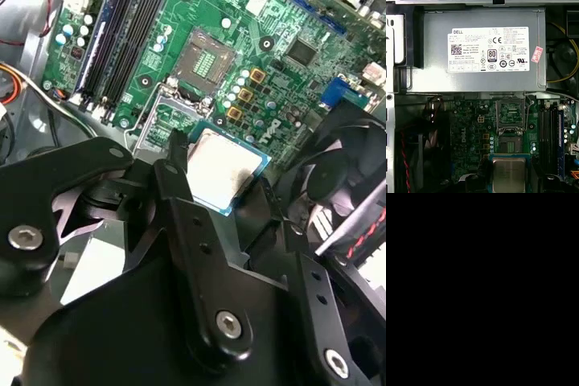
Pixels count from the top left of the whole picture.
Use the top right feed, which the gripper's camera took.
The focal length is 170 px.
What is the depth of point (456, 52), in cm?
16.2
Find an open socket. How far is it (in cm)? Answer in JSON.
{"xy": [510, 144], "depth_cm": 30.2}
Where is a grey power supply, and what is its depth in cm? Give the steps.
Pixel: (482, 49)
Opposite edges: (423, 50), (534, 49)
Apparent size = √((534 − 423)² + (50 − 49)²) = 111 px
Actual size ≈ 10.6 cm
Distance = focal length × actual size / apparent size = 170 × 10.6 / 111 = 16.2 cm
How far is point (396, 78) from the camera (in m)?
0.152
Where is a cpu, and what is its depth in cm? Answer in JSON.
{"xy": [508, 175], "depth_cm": 14.9}
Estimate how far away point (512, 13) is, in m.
0.161
